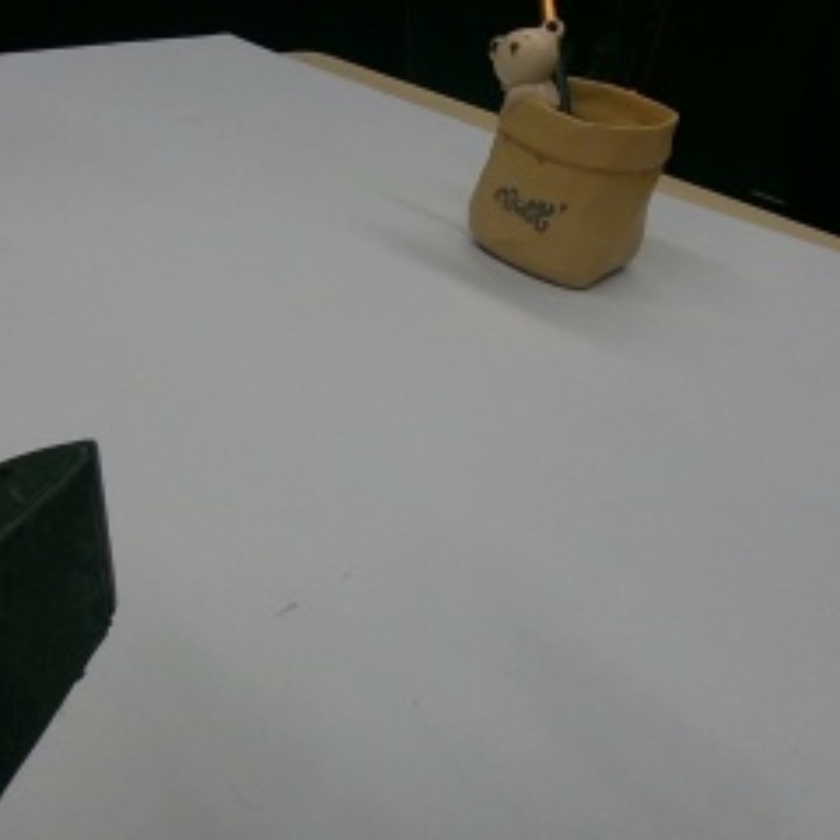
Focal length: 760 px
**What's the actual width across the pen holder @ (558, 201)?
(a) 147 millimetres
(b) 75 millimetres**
b

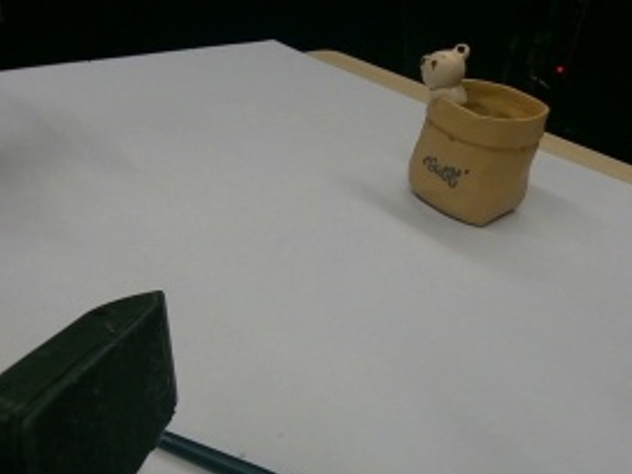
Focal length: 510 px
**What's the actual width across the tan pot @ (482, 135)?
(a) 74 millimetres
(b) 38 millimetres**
a

